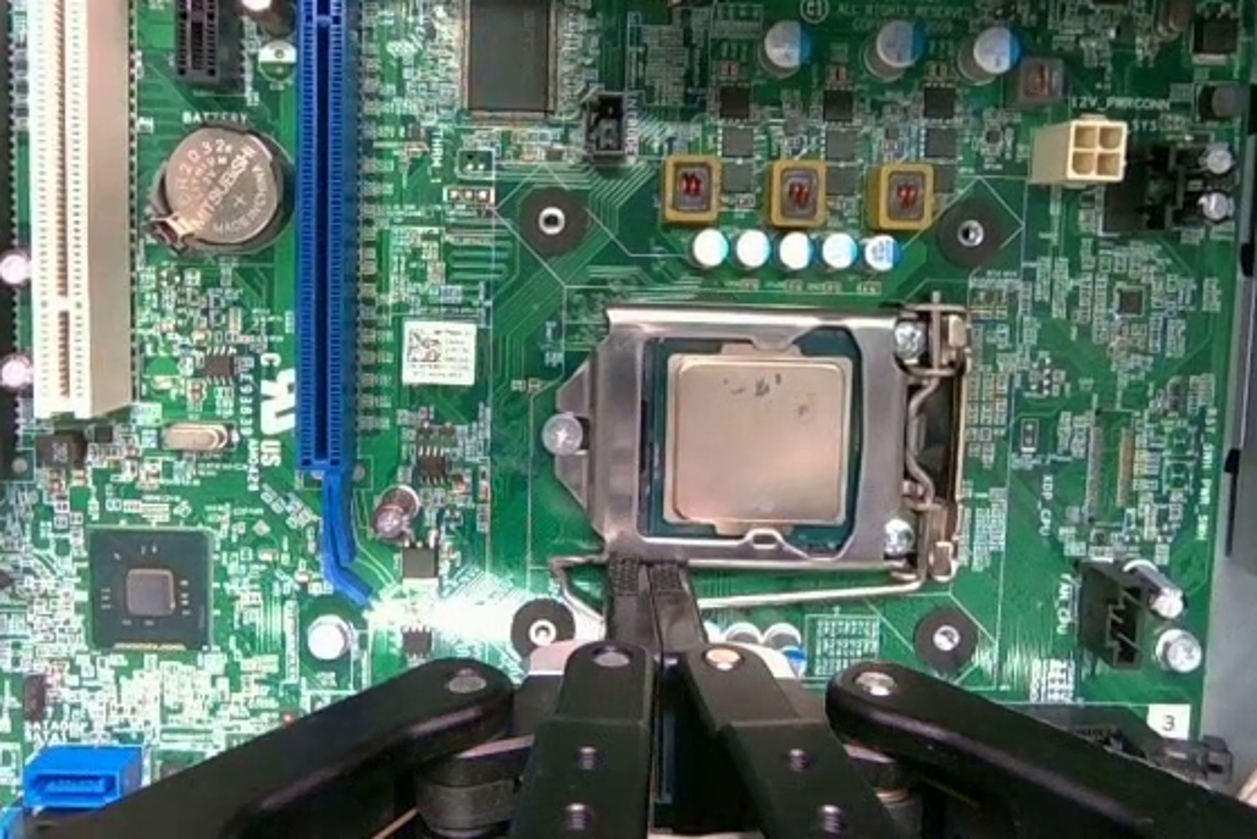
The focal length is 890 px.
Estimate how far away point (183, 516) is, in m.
0.162
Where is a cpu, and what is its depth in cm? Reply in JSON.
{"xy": [756, 430], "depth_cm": 15.7}
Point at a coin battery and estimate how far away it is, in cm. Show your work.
Pixel: (214, 190)
Edges: (156, 187), (288, 187)
Apparent size = 288 - 156 = 132 px
True size ≈ 2.3 cm
Depth = focal length × true size / apparent size = 890 × 2.3 / 132 = 15.5 cm
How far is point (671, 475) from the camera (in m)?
0.159
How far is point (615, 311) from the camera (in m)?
0.158
